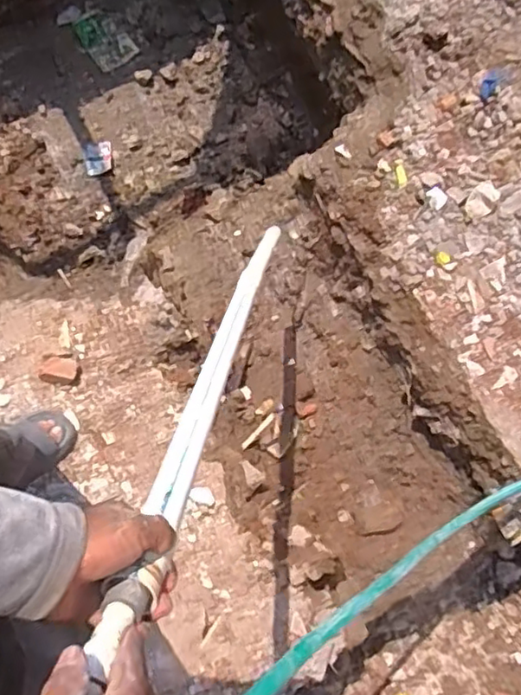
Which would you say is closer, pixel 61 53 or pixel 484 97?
pixel 484 97

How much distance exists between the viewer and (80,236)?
182.2 cm

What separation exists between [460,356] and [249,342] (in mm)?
474

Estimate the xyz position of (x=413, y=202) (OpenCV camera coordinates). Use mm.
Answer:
(325, -309, 1315)

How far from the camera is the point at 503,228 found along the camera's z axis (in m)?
1.30

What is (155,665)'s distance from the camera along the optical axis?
1.13 meters

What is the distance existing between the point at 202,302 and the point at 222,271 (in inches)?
3.65

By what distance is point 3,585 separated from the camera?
1.231 ft

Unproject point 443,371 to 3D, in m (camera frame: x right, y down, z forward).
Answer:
(0.383, 0.049, 1.313)

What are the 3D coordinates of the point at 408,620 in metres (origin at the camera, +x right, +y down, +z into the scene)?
(0.419, 0.769, 1.807)

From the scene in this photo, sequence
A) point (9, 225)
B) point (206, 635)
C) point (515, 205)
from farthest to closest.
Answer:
point (9, 225), point (515, 205), point (206, 635)

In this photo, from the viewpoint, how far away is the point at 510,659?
70.33 inches

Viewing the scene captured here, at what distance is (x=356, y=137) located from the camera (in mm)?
1411

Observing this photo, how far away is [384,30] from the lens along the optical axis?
4.502 feet

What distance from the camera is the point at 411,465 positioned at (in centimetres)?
144.8

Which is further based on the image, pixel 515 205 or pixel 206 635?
pixel 515 205

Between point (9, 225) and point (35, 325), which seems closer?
point (35, 325)

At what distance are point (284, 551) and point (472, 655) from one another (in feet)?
2.97

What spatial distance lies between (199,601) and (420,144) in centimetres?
104.5

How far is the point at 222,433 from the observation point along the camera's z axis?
1.31m

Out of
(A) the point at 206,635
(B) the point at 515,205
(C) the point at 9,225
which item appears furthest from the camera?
(C) the point at 9,225

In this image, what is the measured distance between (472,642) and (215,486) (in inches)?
40.91

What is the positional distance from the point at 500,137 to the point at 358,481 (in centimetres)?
82.5
